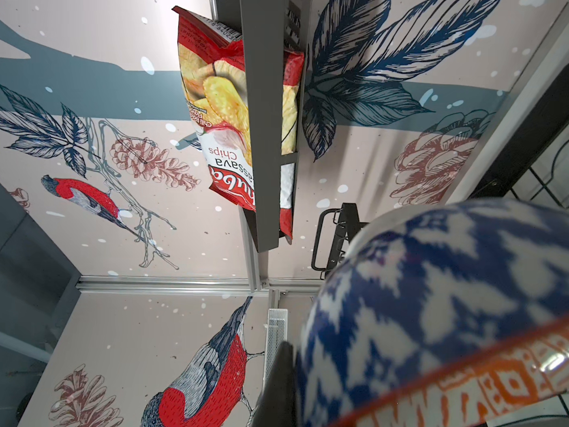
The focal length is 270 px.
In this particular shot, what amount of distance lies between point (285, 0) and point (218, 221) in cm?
53.5

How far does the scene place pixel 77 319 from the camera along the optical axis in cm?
83.6

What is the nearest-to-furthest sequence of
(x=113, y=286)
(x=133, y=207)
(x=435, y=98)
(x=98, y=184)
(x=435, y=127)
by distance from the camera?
(x=435, y=98) < (x=435, y=127) < (x=98, y=184) < (x=133, y=207) < (x=113, y=286)

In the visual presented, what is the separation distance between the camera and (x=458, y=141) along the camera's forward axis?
1.577 feet

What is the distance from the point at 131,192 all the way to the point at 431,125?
0.63 metres

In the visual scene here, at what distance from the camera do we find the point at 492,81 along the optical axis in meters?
0.40

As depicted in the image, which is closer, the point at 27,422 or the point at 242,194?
the point at 242,194

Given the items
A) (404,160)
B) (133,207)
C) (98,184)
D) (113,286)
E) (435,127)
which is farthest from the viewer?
(113,286)

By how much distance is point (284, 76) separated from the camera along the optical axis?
0.25 m

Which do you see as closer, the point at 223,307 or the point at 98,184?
the point at 98,184

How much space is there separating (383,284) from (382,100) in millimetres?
449

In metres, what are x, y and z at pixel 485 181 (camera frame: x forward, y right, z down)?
(0.345, 0.268, -0.040)

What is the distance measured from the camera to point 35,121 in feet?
1.64

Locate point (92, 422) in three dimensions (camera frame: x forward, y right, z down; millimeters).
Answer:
(706, -456, 462)

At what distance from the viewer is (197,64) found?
296 mm

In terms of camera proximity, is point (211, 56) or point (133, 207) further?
point (133, 207)

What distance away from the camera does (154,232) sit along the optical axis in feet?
2.40

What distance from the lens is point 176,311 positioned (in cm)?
85.5

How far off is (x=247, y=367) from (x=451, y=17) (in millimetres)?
836

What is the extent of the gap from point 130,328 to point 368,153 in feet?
2.60

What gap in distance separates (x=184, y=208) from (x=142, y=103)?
9.85 inches

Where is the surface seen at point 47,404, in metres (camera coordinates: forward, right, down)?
(0.724, -0.573, 0.429)

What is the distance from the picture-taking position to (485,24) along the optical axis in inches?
13.55
